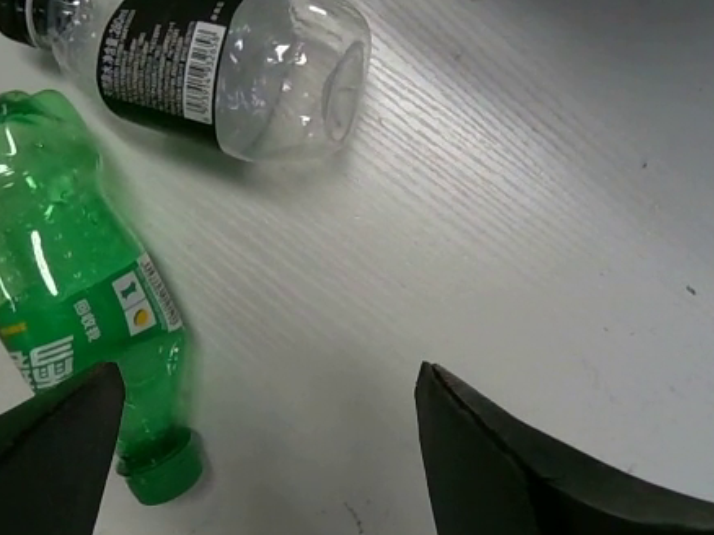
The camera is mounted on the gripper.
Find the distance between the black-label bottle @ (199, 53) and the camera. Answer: about 19.4 cm
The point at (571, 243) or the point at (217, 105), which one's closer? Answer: the point at (217, 105)
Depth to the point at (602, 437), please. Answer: about 26.1 cm
